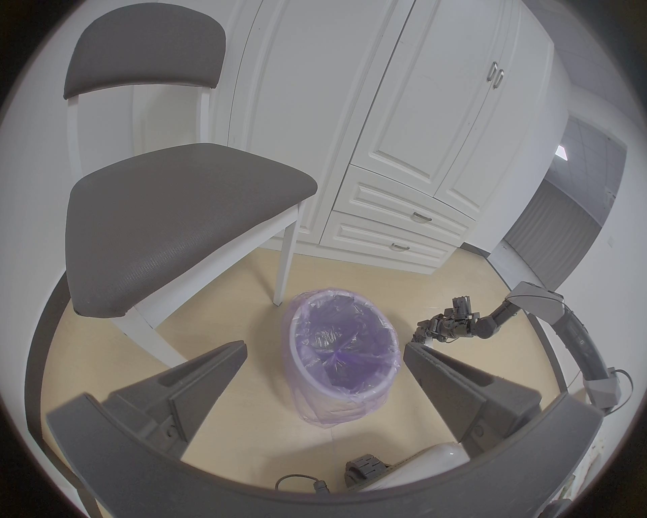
Along the camera's viewing axis, pixel (169, 334) is 39.0 centimetres out.
Along the camera's viewing axis, pixel (232, 356) is 7.6 centimetres out.
Comparing pixel (212, 225) and pixel (268, 121), the more distant object is pixel (268, 121).
Pixel (232, 356) lies at a distance from pixel (464, 147) of about 87.6 centimetres.
Looking through the camera, pixel (346, 379) is about 34.5 centimetres away.
